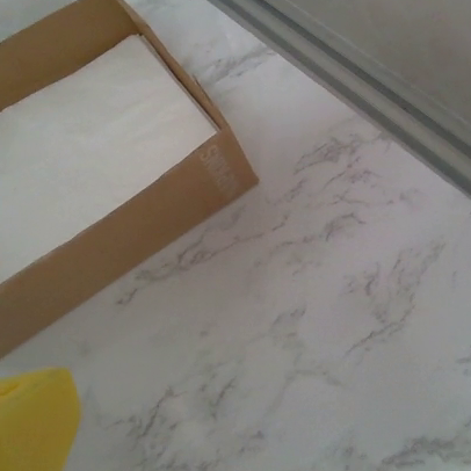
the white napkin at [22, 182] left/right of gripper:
Left.
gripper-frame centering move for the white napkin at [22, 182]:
20.0 cm left, 3.9 cm down.
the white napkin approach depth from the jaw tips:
23.2 cm.
